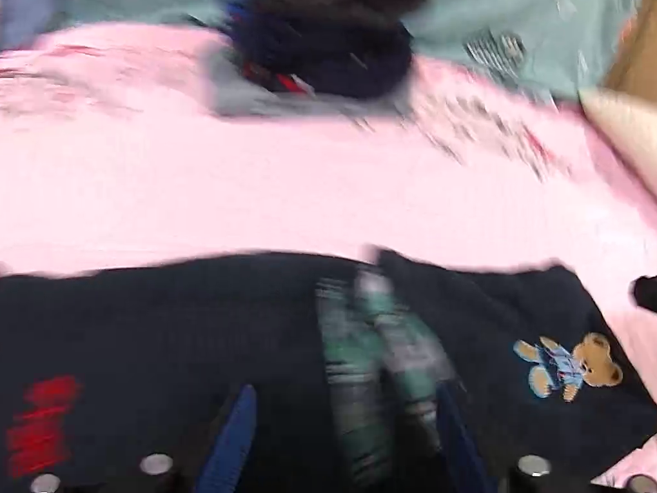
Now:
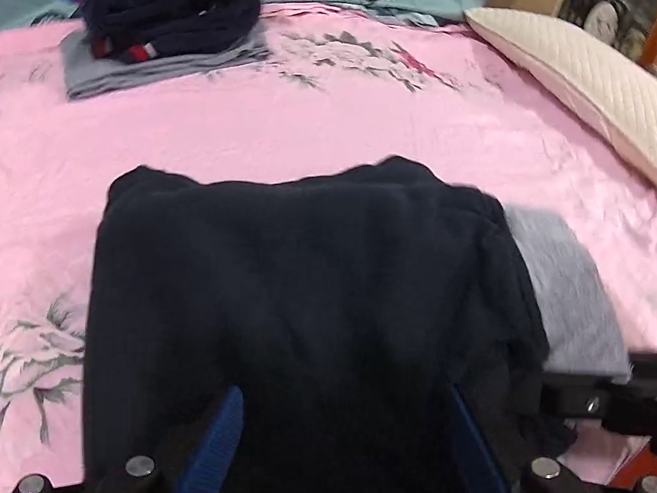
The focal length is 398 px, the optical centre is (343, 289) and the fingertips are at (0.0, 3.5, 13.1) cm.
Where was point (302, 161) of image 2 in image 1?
[440, 234]
